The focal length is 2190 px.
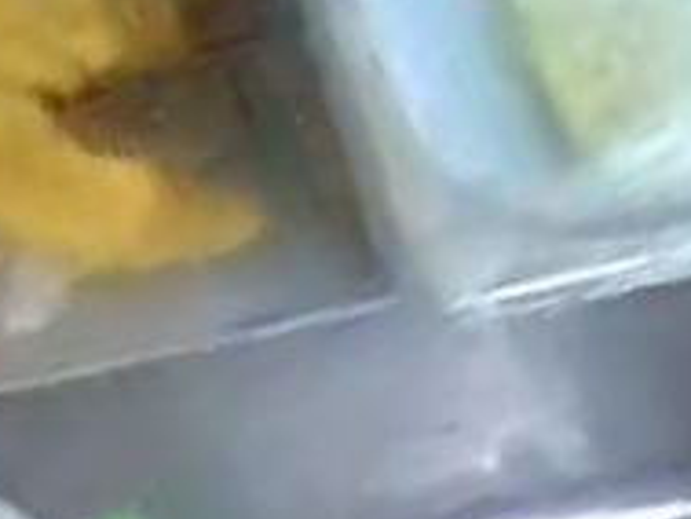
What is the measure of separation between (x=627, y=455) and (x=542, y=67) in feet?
1.376

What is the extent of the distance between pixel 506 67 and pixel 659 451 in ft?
1.407

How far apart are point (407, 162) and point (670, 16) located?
8.1 cm

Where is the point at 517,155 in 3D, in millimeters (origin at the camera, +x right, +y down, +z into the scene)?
(39, -24, 517)

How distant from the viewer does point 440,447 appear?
0.888 m

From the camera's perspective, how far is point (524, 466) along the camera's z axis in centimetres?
89.8

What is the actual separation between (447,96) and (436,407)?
378 millimetres

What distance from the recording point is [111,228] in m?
0.557

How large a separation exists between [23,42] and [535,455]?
1.334ft

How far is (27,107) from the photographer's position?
21.69 inches

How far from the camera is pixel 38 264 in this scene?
0.552 metres

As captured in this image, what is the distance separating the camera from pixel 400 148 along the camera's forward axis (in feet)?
1.630

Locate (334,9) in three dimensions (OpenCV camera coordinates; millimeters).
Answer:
(-3, -58, 512)

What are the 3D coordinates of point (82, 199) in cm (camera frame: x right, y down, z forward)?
(-6.7, -1.5, 55.4)

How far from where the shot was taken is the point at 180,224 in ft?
1.856

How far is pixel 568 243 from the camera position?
0.485m

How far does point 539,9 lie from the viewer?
528 millimetres
